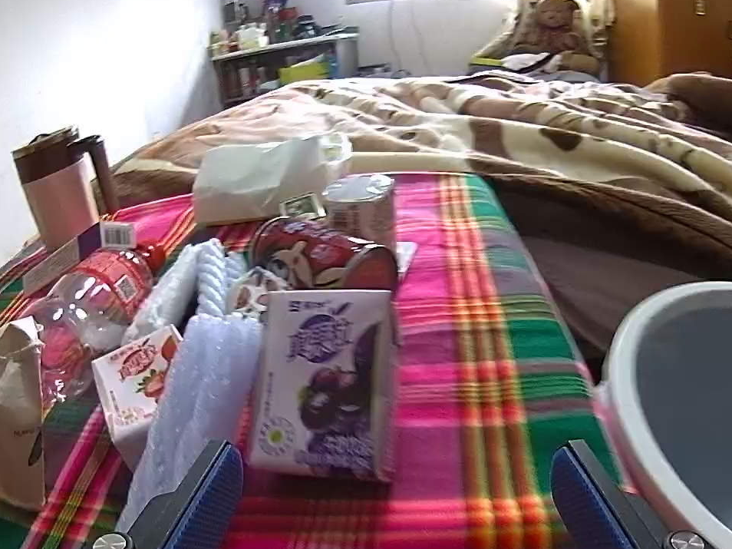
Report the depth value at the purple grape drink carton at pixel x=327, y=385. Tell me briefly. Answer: Approximately 16.8 cm.
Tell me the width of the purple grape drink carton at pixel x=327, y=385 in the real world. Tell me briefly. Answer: Close to 5.2 cm.
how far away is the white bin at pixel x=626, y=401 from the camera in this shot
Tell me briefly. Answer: That's 20.3 cm.
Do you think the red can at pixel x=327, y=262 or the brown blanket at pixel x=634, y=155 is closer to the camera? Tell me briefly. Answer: The red can.
